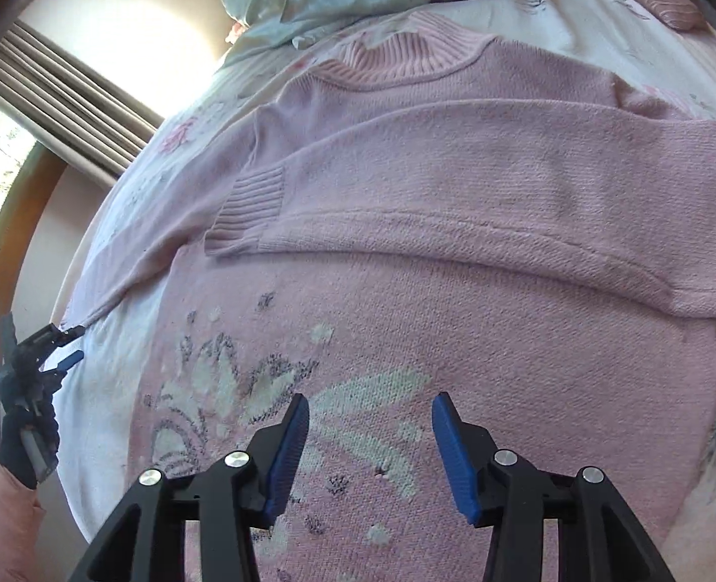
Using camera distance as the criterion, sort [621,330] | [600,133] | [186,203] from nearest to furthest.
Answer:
[621,330] → [600,133] → [186,203]

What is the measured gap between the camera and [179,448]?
19.6cm

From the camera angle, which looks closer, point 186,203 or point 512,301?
point 512,301

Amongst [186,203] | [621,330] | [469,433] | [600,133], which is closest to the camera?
[469,433]

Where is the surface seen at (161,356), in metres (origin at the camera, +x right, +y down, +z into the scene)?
(-0.186, 0.056, 0.241)

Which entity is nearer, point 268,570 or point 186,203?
point 268,570

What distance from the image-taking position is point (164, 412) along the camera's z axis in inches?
8.48

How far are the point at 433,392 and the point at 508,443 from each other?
0.045m

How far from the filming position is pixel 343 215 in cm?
20.0

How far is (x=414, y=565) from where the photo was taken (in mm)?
107

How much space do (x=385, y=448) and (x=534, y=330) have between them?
93 millimetres

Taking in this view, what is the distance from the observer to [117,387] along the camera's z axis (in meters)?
0.270

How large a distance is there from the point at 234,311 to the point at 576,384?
0.725 ft

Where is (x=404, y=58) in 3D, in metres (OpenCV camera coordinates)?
(0.044, -0.246, 0.252)

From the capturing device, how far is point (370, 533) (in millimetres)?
122

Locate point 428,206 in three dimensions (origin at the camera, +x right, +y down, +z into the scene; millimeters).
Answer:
(41, -50, 173)

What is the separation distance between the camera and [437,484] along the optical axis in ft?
0.396

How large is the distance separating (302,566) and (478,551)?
4.16 inches

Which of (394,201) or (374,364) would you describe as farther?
(394,201)

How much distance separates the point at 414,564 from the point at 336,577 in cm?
4.9

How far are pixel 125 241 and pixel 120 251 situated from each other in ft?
0.053

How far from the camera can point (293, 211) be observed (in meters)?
0.226

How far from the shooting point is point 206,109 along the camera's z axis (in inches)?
17.98
